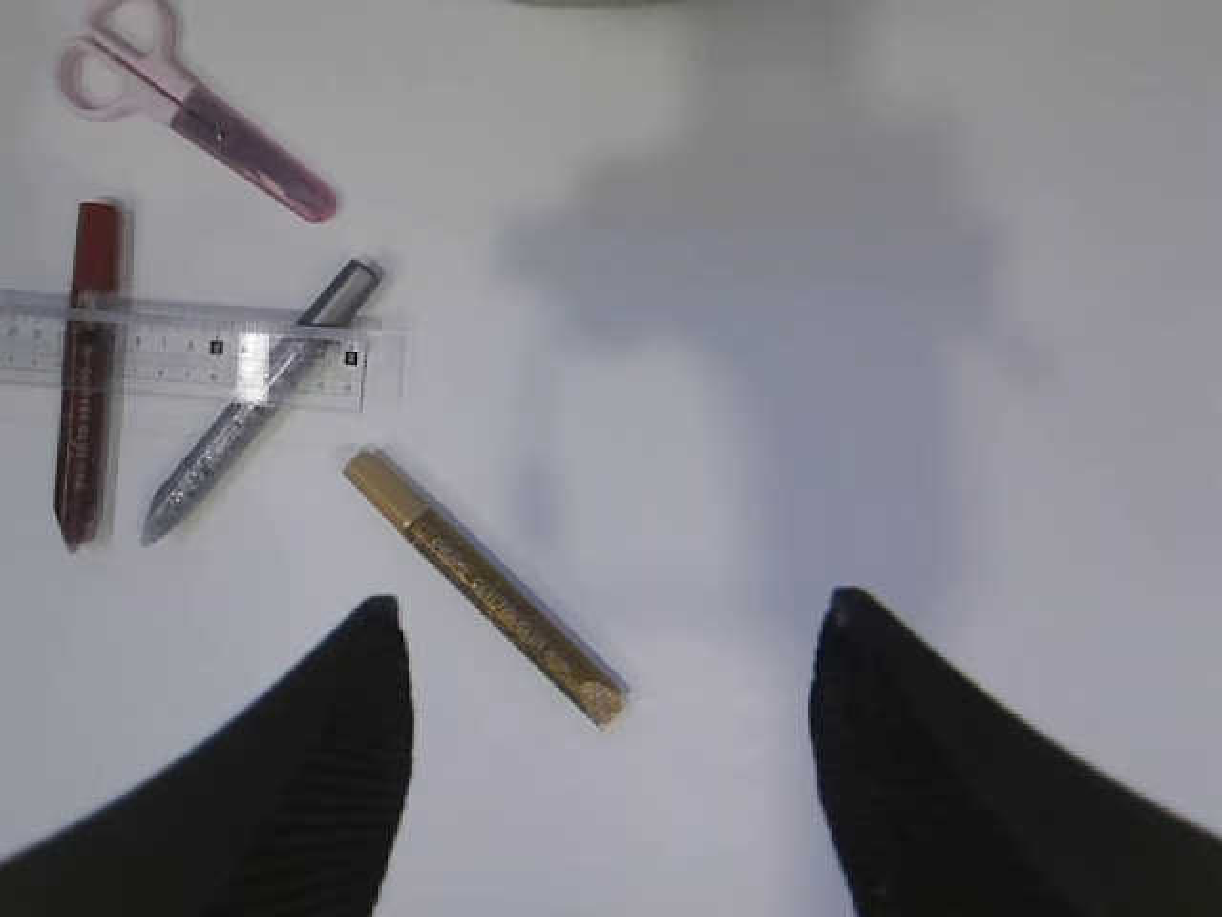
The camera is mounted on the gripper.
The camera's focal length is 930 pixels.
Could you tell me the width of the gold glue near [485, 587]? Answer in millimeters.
Something like 19 millimeters.
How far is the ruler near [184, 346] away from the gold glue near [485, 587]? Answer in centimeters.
It's about 14.0 centimeters.
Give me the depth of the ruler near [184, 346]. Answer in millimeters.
Maybe 341 millimeters.
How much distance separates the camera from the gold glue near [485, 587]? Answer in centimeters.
That's 33.0 centimeters.
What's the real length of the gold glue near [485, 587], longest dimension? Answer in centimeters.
I'd say 13.2 centimeters.
